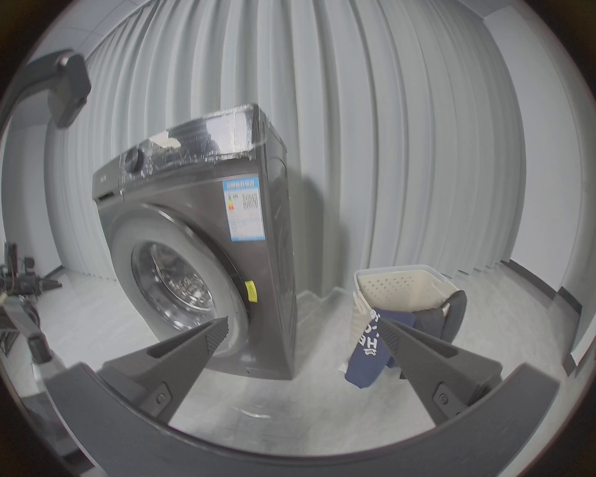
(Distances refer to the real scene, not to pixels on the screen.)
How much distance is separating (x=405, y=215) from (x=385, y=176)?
0.281 meters

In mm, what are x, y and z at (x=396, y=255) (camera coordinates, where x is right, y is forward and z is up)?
(589, 882, -103)

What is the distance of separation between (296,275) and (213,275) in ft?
2.323

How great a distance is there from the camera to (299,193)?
2.695ft

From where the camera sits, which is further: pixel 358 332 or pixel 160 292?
pixel 358 332

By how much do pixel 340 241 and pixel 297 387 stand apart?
2.493ft

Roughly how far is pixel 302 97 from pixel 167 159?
2.408ft

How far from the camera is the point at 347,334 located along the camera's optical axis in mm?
714

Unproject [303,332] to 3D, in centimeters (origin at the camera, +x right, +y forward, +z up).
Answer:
(2.2, 74.8, -47.2)

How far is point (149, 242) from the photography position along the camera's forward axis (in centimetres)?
30.2

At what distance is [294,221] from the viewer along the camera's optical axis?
847mm

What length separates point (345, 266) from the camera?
38.18 inches

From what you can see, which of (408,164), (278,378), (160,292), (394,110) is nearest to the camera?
(160,292)

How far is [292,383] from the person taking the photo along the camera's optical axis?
19.77 inches

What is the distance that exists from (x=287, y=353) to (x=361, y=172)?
2.696 feet

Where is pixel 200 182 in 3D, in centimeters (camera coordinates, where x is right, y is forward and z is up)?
(-17.9, 25.8, 10.1)

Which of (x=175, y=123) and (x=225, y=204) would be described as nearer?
(x=225, y=204)

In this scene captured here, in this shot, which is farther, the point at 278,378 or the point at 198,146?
the point at 278,378

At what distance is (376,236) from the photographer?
0.903 metres

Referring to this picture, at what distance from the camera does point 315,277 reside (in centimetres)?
95.7

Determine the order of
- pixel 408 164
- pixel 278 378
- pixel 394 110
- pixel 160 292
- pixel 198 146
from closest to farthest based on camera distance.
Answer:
1. pixel 198 146
2. pixel 160 292
3. pixel 278 378
4. pixel 394 110
5. pixel 408 164

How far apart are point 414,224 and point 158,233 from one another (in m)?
1.129

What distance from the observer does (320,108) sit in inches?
24.19
